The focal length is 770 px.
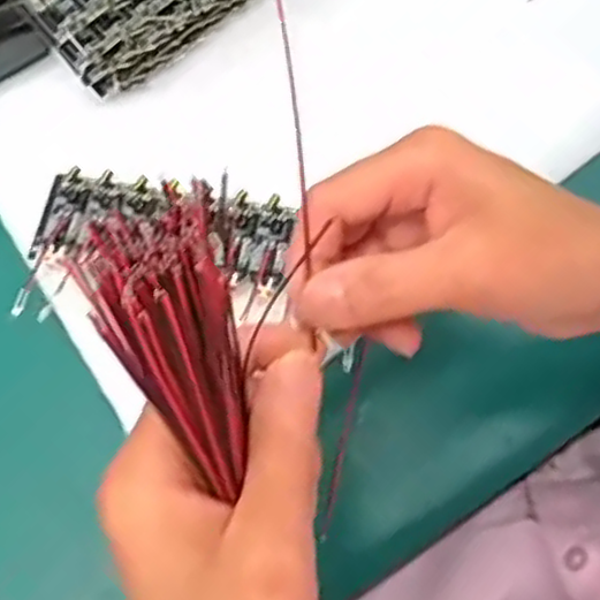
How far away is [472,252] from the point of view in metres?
0.210

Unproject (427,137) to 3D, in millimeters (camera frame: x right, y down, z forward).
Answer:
(38, -48, 219)

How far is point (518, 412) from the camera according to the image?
1.213ft

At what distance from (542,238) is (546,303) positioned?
1.8 centimetres

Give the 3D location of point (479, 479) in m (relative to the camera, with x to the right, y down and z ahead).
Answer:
(0.082, 0.078, 0.370)

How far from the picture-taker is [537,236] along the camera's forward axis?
20.9cm

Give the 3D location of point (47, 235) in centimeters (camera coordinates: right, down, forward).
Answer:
(-11.3, -3.1, 35.2)

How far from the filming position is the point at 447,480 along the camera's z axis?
14.54 inches

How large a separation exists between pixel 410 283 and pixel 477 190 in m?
0.032

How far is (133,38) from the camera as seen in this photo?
34.3cm

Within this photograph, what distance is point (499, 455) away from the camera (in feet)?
1.214

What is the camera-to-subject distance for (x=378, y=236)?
0.811ft

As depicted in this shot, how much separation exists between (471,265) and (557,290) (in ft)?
0.081

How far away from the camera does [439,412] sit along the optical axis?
0.373m

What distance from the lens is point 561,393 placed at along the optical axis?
36.6 cm
